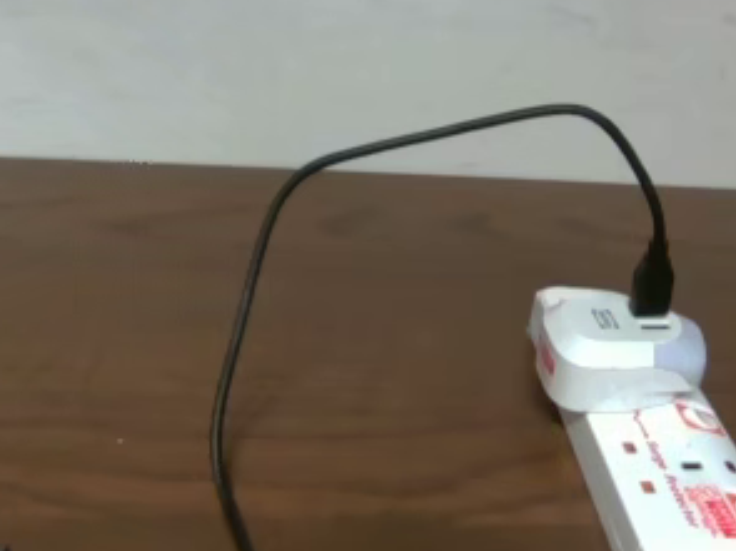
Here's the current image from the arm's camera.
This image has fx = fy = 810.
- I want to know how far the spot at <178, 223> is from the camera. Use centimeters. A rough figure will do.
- I'd say 52 centimeters.
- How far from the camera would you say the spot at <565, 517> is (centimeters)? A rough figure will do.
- That's 32 centimeters.
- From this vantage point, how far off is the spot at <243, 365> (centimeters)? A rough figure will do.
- The spot at <243, 365> sits about 40 centimeters away.
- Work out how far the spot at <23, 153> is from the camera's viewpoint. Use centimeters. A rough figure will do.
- About 59 centimeters from the camera.
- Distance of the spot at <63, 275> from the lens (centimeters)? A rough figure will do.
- 46 centimeters.
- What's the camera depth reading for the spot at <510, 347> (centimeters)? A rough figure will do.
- About 42 centimeters from the camera.
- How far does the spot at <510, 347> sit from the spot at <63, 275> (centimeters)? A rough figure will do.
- I get 25 centimeters.
